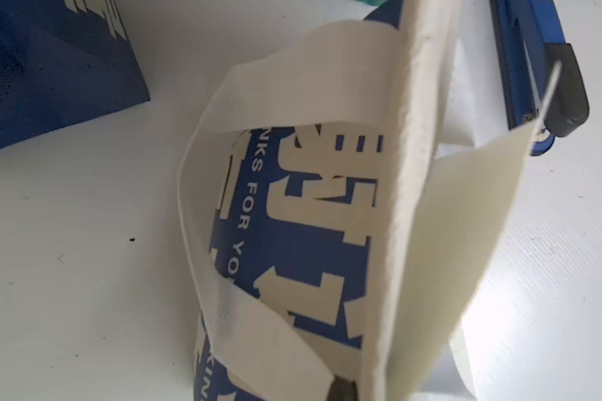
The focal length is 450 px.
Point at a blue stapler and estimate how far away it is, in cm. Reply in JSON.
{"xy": [526, 19], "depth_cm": 36.4}
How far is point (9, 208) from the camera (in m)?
0.28
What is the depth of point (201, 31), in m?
0.33
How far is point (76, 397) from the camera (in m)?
0.27
